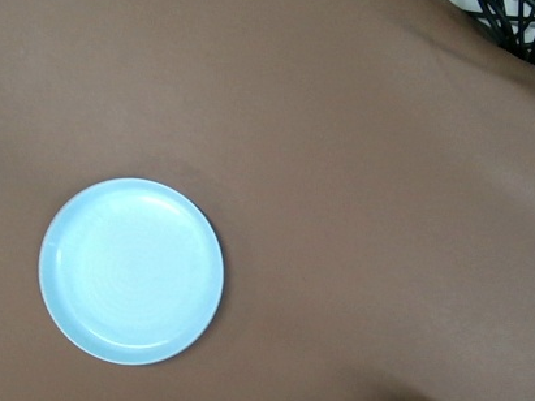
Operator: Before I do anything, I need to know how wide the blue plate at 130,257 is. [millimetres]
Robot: Maybe 186 mm.
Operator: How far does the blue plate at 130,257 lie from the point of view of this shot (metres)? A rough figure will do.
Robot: It's roughly 0.51 m from the lens.
